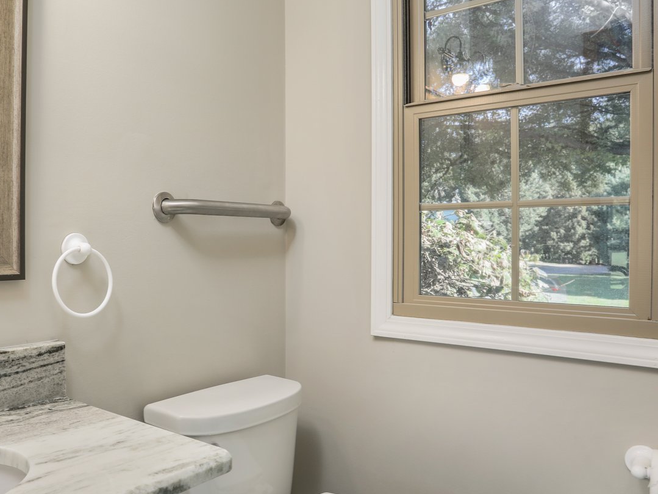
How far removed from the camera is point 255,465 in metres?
1.41

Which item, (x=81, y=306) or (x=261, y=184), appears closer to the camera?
(x=81, y=306)

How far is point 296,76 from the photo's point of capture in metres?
1.88

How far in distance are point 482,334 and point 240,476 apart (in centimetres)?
72

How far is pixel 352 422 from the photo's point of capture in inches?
70.3

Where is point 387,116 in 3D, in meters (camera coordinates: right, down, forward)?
(0.15, -0.37, 1.71)

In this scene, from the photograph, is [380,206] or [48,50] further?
[380,206]

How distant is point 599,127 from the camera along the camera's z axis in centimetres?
148

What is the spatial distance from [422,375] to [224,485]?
0.63 m

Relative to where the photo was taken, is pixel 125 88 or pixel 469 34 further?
pixel 469 34

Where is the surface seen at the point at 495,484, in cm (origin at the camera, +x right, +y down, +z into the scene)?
(41, 61, 157)

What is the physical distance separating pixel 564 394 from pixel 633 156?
572mm

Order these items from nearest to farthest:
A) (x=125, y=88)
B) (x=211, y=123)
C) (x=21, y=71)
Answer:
1. (x=21, y=71)
2. (x=125, y=88)
3. (x=211, y=123)

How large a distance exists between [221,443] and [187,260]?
19.2 inches

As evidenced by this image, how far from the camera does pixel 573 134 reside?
151 centimetres

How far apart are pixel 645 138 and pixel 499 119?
32 cm

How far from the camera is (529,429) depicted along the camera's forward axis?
1.53m

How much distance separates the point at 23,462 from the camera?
828 millimetres

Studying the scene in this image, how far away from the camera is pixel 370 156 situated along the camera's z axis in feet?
5.70

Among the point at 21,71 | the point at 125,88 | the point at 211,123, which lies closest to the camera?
the point at 21,71

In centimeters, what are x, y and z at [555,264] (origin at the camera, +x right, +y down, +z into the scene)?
(54, 4, 154)

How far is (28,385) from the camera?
1096mm

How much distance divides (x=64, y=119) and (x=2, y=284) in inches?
15.5
